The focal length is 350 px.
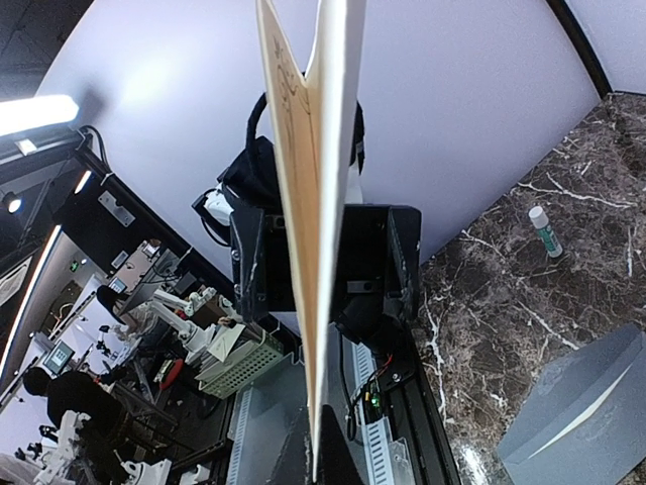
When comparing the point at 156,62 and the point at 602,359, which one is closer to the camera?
the point at 602,359

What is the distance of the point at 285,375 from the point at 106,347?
3298mm

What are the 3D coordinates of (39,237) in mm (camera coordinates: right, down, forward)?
(-3869, -74, 3839)

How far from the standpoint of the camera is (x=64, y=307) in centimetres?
429.2

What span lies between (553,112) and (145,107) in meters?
0.90

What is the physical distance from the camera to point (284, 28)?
56.7cm

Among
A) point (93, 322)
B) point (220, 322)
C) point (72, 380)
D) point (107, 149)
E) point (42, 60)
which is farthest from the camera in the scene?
point (93, 322)

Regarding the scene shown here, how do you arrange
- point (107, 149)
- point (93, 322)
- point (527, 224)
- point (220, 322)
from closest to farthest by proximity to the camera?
point (527, 224)
point (107, 149)
point (220, 322)
point (93, 322)

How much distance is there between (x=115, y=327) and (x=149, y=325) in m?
0.59

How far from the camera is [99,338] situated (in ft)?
10.37

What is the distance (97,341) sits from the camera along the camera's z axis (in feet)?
10.28

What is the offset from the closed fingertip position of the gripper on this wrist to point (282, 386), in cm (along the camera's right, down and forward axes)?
(-7.3, 28.2, 66.5)

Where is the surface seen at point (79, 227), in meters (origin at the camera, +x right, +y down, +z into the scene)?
(-0.599, -0.039, 0.746)

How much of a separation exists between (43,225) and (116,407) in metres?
3.29

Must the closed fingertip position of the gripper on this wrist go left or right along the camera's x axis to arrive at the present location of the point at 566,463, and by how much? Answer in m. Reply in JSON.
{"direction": "right", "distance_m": 0.258}

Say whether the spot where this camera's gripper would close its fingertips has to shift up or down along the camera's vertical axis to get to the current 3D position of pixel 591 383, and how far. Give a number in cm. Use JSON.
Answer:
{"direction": "down", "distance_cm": 10.4}

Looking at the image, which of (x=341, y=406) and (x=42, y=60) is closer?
(x=341, y=406)

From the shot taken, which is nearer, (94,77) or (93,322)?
(94,77)

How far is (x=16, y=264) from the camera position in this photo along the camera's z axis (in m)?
3.56

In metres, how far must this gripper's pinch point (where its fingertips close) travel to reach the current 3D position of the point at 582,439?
0.35

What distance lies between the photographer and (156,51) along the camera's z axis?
1.898 feet

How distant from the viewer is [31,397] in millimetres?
2053

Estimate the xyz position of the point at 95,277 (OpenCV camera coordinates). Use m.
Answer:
(-2.698, 0.422, 3.689)

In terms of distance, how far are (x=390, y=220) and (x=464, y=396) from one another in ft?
1.14

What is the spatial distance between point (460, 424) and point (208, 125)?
67.4cm

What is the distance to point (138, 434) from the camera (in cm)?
219.8

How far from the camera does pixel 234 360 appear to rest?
832mm
